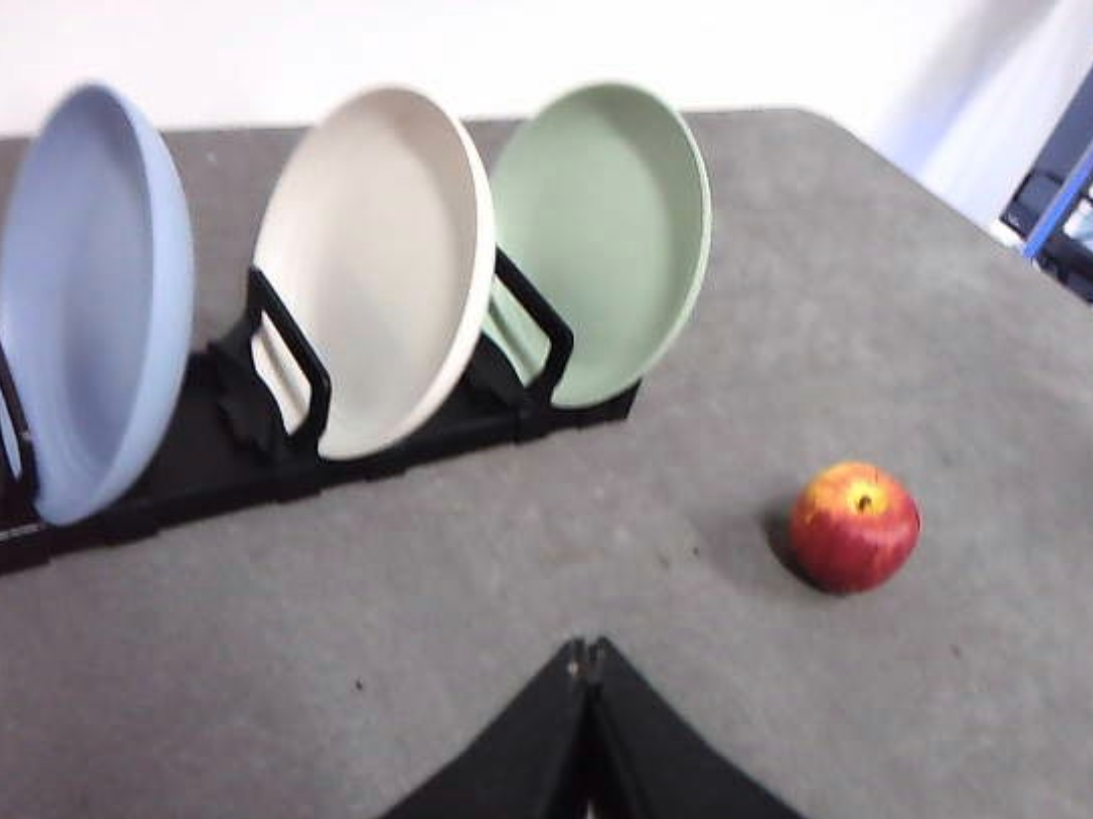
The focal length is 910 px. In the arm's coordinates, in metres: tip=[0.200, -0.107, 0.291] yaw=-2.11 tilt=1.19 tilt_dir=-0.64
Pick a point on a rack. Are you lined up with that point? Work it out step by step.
Rack: pixel (232, 433)
Where the gripper would land if it went straight down: below the picture
Gap right in the picture ≈ -0.140 m
Gap up in the picture ≈ 0.328 m
Picture right, in the arm's axes = (cos(yaw), sin(yaw)) = (cos(-2.11), sin(-2.11)) = (-0.513, -0.858)
Picture up, in the arm's axes = (-sin(yaw), cos(yaw)) = (0.858, -0.513)
Move = gap right × picture right + gap up × picture up = -0.140 × (-0.513, -0.858) + 0.328 × (0.858, -0.513) = (0.353, -0.048) m
New position = tip + move = (0.200, -0.107) + (0.353, -0.048) = (0.553, -0.155) m
Length of the move = √(0.353² + (-0.048)²) = 0.356 m
Lined up (within 0.02 m)? 0.356 ≥ 0.02, so no
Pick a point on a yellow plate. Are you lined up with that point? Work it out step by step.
Yellow plate: pixel (377, 262)
Where the gripper would land if it went straight down: below the picture
Gap right in the picture ≈ -0.078 m
Gap up in the picture ≈ 0.402 m
Picture right, in the arm's axes = (cos(yaw), sin(yaw)) = (cos(-2.11), sin(-2.11)) = (-0.513, -0.858)
Picture up, in the arm's axes = (-sin(yaw), cos(yaw)) = (0.858, -0.513)
Move = gap right × picture right + gap up × picture up = -0.078 × (-0.513, -0.858) + 0.402 × (0.858, -0.513) = (0.385, -0.139) m
New position = tip + move = (0.200, -0.107) + (0.385, -0.139) = (0.585, -0.246) m
Length of the move = √(0.385² + (-0.139)²) = 0.409 m
Lined up (within 0.02 m)? 0.409 ≥ 0.02, so no
